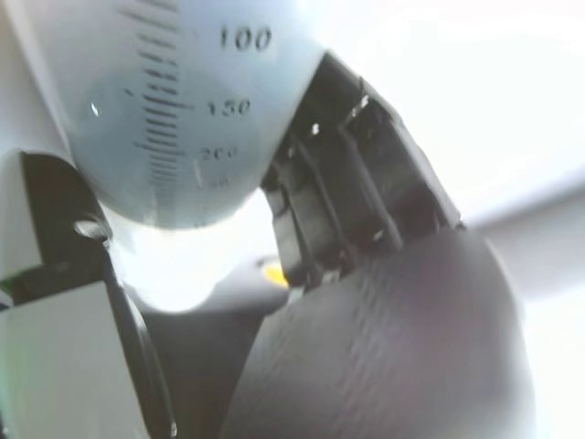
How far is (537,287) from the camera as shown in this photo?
343 millimetres

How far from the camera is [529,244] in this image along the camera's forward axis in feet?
1.170

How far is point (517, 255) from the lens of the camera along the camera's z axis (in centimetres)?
36.4

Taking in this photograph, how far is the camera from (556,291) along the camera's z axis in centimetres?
32.9

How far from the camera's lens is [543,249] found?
345 mm

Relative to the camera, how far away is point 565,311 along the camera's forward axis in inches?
12.66

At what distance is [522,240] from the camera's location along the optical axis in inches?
14.27

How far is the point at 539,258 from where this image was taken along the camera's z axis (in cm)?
34.7

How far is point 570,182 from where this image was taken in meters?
0.309
